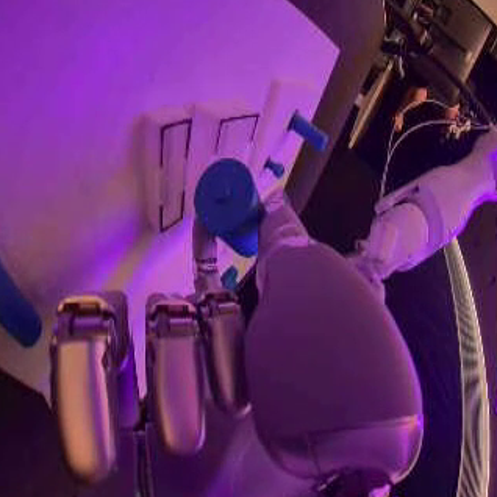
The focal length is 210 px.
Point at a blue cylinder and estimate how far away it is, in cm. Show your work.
Location: (297, 124)
Edge pixels: (291, 119), (326, 146)
Apparent span = √((326 - 291)² + (146 - 119)²) = 44 px
True span ≈ 4.4 cm
Distance = focal length · true span / apparent span = 210 · 4.4 / 44 = 21.0 cm
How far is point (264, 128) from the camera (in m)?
0.175
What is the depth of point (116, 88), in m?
0.062
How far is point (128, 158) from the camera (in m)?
0.087
